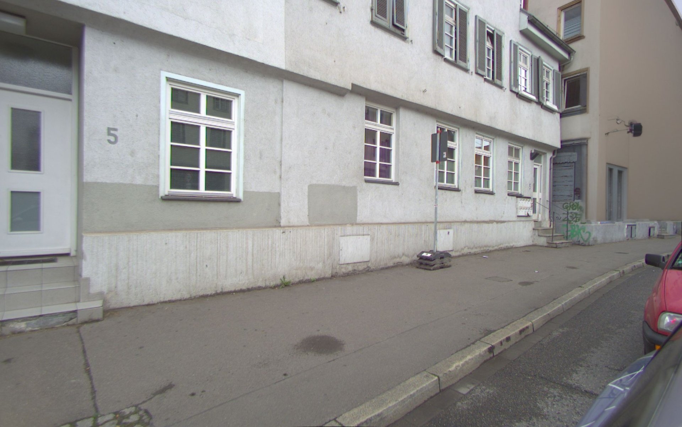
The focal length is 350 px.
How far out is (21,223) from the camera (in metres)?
4.64

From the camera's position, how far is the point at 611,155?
14.0 m

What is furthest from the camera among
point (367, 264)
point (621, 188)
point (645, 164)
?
point (645, 164)

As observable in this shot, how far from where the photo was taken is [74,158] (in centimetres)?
481

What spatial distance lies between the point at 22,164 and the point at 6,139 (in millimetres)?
1033

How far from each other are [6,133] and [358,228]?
5.48 meters

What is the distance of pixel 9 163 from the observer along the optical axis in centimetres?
458

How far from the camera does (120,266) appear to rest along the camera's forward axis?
4.41m

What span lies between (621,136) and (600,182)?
244 cm

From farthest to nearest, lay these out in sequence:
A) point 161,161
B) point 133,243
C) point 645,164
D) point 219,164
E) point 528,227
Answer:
point 645,164 > point 528,227 > point 219,164 > point 161,161 > point 133,243

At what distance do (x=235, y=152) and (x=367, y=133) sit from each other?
10.8ft

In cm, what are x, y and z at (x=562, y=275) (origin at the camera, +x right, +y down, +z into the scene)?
(456, 128, 710)

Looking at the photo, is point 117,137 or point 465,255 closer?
point 117,137

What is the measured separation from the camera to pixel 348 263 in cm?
690

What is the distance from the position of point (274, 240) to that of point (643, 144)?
16748 mm

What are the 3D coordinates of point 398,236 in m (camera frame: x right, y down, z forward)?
(1.36, 0.58, 7.83)

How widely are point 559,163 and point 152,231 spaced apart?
1517 cm

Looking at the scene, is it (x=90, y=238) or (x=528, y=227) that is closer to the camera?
(x=90, y=238)

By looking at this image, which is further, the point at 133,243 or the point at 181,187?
the point at 181,187

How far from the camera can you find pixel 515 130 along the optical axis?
11.2 m

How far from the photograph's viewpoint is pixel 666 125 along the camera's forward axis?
16.2 metres

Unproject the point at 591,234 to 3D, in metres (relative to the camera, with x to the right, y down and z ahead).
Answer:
(9.58, 0.89, 13.23)

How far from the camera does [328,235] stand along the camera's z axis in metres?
6.53
